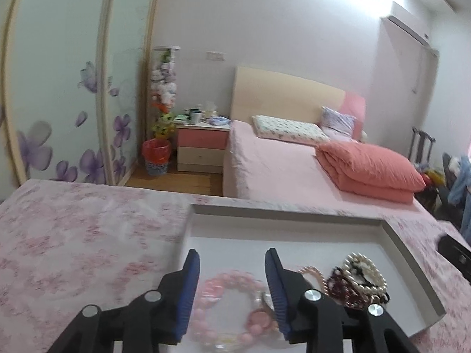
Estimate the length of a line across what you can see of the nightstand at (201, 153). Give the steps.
Physical size ≈ 45.7 cm
Edges: (200, 172), (203, 122)
Size in the image = √((203 − 200)² + (172 − 122)²) = 50 px
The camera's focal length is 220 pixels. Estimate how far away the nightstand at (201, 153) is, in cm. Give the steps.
Depth = focal length × physical size / size in the image = 220 × 45.7 / 50 = 201.1 cm
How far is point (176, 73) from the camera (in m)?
1.782
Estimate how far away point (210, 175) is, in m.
1.982
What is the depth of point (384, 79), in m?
1.784
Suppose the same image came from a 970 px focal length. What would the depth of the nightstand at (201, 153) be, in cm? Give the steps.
Depth = focal length × physical size / size in the image = 970 × 45.7 / 50 = 886.6 cm
